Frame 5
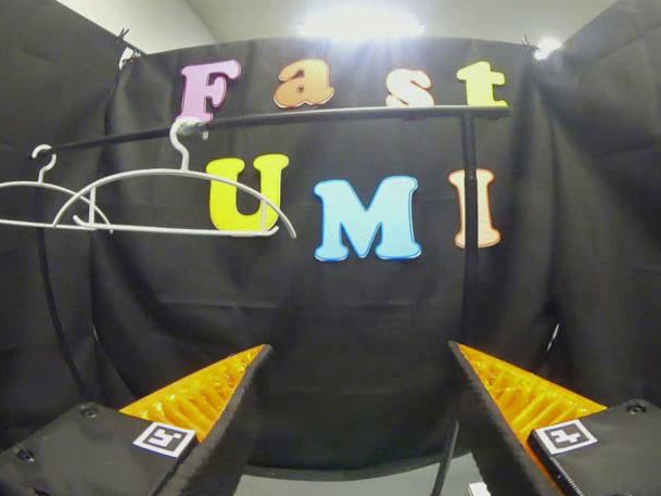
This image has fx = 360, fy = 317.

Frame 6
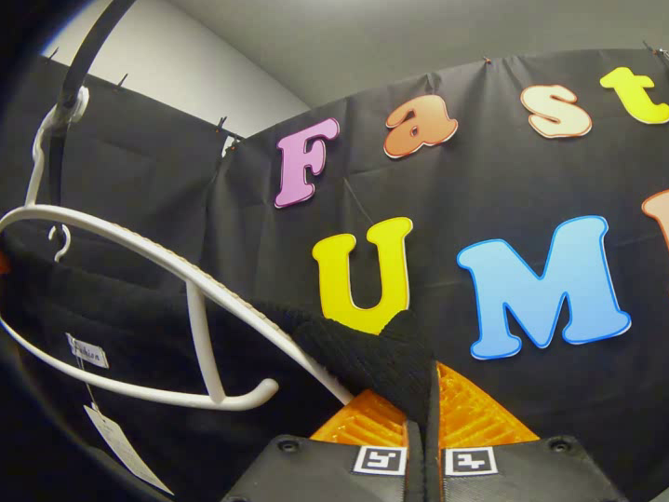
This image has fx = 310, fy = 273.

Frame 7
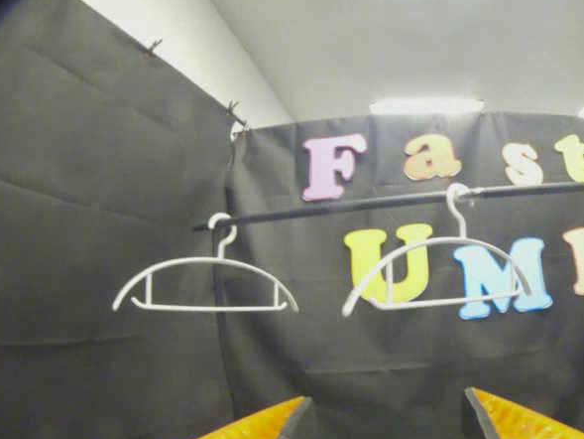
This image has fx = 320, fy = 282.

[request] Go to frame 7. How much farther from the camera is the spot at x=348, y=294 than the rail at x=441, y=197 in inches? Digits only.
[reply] 24.3
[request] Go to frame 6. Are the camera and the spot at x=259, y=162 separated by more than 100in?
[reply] No
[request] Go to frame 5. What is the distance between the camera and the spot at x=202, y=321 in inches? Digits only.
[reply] 42.2
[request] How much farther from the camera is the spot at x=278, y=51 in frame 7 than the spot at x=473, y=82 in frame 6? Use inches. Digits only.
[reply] 67.1
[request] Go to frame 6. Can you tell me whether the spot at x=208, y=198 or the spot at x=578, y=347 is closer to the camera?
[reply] spot at x=578, y=347
